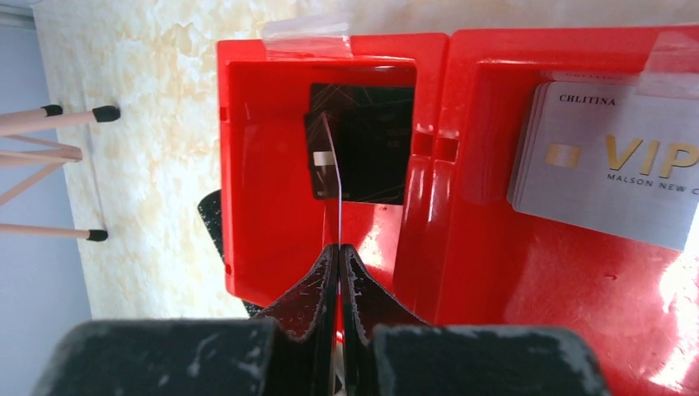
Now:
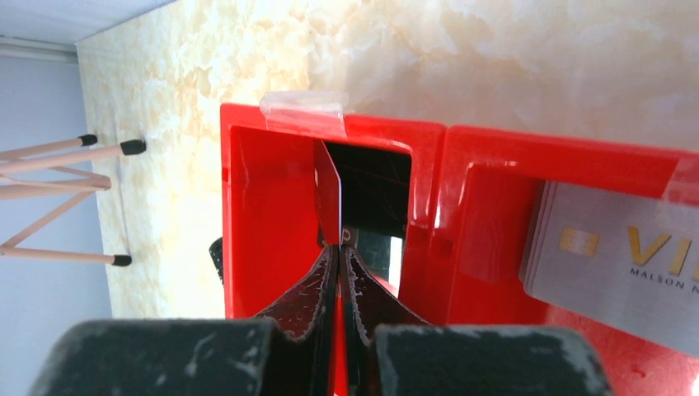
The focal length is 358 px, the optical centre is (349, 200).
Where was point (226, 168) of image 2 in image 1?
[224, 107]
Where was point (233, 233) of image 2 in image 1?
[232, 173]
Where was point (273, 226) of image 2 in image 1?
[269, 169]
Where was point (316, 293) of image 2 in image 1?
on the gripper
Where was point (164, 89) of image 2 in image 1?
[139, 50]
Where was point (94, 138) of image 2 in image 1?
[59, 108]
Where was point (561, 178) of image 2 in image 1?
[558, 65]
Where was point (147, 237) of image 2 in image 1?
[124, 209]
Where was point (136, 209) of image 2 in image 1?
[111, 181]
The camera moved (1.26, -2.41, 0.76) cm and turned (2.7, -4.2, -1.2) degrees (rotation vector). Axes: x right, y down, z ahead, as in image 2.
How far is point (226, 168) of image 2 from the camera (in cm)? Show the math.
Same point in image 1: (224, 107)
Lens distortion: small
Without the rotation = (224, 107) rotated by (-2.7, 4.2, 1.2) degrees = (256, 124)
Shift in y = 124 − 168 = -44 px
Pixels from centre = 124 − 200 = -76 px
Depth = (focal length × move down − pixels from centre × move ahead) / shift = (358 × (-2.41) − (-76) × 0.76) / (-44) = (-862.78 − (-57.76)) / (-44) = -805.02 / (-44) = 18.3 cm
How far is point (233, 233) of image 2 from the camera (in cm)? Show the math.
Same point in image 1: (232, 173)
Lens distortion: small
Without the rotation = (232, 173) rotated by (-2.7, 4.2, 1.2) degrees = (261, 188)
Shift in y = 188 − 233 = -45 px
Pixels from centre = 188 − 200 = -12 px
Depth = (focal length × move down − pixels from centre × move ahead) / shift = (358 × (-2.41) − (-12) × 0.76) / (-45) = (-862.78 − (-9.12)) / (-45) = -853.66 / (-45) = 19.0 cm
